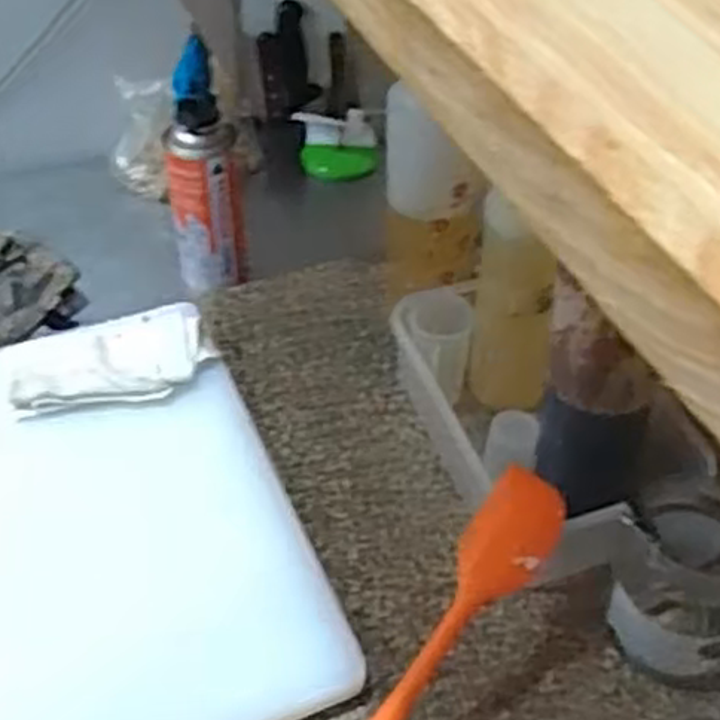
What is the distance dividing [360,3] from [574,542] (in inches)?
23.87

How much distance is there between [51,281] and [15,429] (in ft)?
0.668

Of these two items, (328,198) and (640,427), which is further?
(328,198)

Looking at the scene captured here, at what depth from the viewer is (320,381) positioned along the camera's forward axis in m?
0.912

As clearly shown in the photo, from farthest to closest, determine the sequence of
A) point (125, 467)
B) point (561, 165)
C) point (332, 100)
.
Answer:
point (332, 100)
point (125, 467)
point (561, 165)

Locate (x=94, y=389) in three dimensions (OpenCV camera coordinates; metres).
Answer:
(-0.216, 0.022, 0.853)

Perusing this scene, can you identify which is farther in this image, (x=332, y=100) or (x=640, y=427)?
(x=332, y=100)

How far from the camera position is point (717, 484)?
686 mm

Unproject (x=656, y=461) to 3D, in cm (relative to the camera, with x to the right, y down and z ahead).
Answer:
(21.0, 7.1, 73.1)

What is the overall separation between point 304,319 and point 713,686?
47.6 centimetres

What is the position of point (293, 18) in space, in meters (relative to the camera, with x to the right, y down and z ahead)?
(-0.078, -0.406, 1.205)

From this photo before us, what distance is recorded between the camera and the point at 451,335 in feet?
2.695

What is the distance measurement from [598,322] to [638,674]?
23.9cm

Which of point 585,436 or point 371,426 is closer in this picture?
point 585,436

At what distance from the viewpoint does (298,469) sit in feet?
2.729

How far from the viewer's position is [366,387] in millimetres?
902

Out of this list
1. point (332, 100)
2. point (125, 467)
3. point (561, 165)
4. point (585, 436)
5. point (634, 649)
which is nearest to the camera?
point (561, 165)

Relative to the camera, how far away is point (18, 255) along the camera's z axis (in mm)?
1019

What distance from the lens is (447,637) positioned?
665 millimetres

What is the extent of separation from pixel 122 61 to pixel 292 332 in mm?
370

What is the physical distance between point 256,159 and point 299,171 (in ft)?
0.182

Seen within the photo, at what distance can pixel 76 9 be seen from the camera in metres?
1.062

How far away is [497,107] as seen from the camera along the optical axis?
0.164 metres
